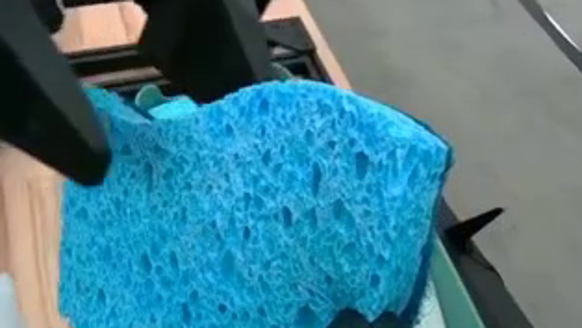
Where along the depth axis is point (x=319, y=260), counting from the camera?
Point (x=319, y=260) sits about 4.3 in away.

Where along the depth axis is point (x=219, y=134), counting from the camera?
Point (x=219, y=134) sits about 5.0 in away.

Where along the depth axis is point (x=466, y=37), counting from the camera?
Point (x=466, y=37) sits about 87.7 in away.

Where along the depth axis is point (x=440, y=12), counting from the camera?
Point (x=440, y=12) sits about 91.4 in away.

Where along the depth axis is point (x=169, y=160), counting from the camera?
Point (x=169, y=160) sits about 5.4 in away.

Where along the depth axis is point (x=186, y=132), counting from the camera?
Point (x=186, y=132) sits about 5.3 in away.

